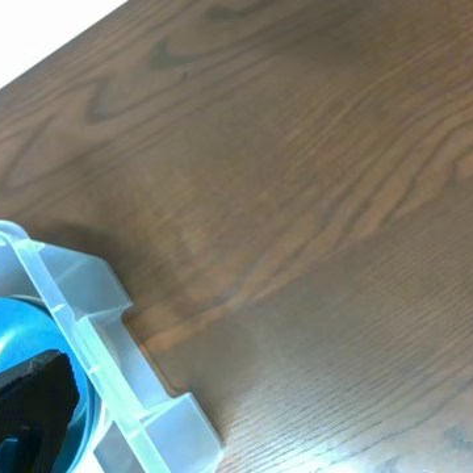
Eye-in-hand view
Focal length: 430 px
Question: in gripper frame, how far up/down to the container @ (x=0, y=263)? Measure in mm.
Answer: 96 millimeters down

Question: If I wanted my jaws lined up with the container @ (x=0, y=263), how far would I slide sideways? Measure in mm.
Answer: 227 millimeters left

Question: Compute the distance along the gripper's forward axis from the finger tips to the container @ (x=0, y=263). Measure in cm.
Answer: 23.6 centimeters

